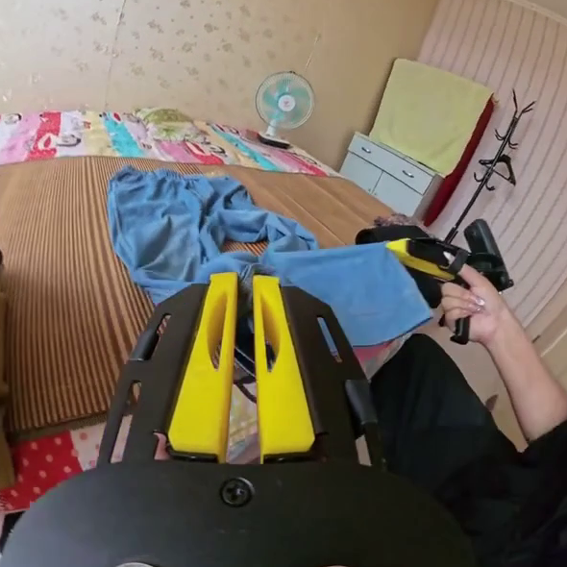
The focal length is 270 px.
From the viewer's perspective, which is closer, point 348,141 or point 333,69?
point 333,69

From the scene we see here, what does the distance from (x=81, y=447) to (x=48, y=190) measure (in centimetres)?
64.4

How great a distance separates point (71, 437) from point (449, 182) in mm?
2774

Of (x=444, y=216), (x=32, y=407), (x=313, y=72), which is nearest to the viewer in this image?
(x=32, y=407)

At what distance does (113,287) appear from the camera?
1.291 feet

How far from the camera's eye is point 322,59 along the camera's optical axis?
66.89 inches

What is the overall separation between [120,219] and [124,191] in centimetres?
13.9

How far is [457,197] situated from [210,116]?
2.232m

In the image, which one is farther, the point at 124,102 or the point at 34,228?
the point at 124,102

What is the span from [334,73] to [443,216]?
1620 mm

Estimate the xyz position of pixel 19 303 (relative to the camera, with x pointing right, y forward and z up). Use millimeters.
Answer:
(-401, 287, -32)

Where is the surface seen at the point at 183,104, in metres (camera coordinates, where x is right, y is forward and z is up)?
(-0.620, 1.444, 1.167)

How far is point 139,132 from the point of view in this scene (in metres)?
1.099

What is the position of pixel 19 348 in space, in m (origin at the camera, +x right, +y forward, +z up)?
(-0.351, 0.246, -0.091)

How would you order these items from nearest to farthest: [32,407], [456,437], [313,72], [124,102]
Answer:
1. [32,407]
2. [456,437]
3. [124,102]
4. [313,72]

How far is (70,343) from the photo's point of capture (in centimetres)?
29.2

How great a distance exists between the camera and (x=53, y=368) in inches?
10.10

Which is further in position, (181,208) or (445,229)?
(445,229)

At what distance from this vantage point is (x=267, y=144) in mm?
1641

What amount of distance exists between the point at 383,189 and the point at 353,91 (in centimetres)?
94.1

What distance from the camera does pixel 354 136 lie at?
2.381 m

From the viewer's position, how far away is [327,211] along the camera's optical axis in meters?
1.036

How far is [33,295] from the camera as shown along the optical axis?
309 millimetres
